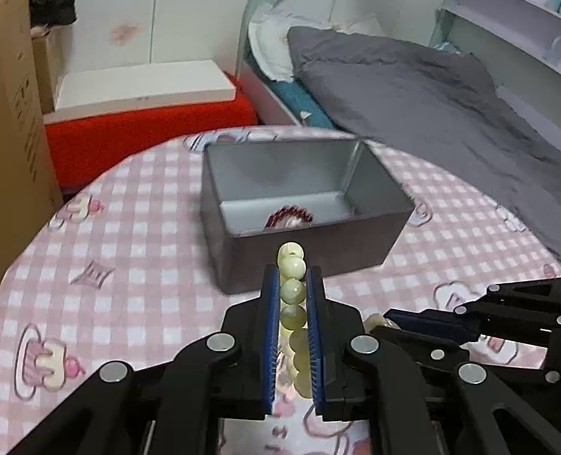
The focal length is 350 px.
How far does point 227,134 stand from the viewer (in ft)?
1.239

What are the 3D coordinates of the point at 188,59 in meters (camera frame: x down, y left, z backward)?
(-0.673, 0.383, -1.271)

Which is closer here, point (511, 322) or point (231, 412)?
point (231, 412)

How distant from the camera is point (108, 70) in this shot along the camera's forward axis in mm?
1119

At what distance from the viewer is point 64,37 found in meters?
0.964

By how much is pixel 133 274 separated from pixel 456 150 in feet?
2.998

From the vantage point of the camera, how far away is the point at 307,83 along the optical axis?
109.2 cm

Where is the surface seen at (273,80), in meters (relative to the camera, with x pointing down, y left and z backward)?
(-0.515, 0.025, -1.155)

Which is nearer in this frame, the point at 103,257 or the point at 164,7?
the point at 103,257

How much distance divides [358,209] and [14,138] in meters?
0.690

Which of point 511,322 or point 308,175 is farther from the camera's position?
point 308,175

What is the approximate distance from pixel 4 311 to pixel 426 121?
3.557 ft

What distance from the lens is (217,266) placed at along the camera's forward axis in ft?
0.786

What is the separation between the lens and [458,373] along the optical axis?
0.219 feet

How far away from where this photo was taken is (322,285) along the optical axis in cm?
10.8

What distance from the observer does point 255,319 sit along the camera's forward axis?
95 mm

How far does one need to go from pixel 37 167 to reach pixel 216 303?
779 millimetres
